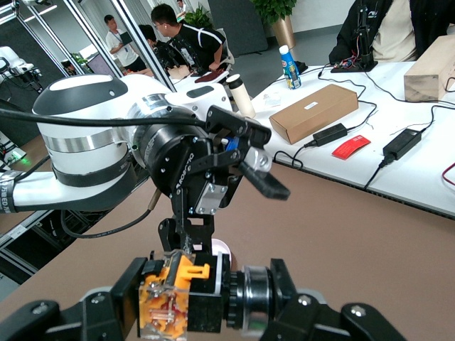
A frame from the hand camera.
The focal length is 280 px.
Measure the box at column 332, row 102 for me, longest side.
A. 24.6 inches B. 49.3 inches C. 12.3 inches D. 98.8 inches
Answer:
C.
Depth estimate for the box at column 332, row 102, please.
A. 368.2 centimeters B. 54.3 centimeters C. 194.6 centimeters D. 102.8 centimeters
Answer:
D.
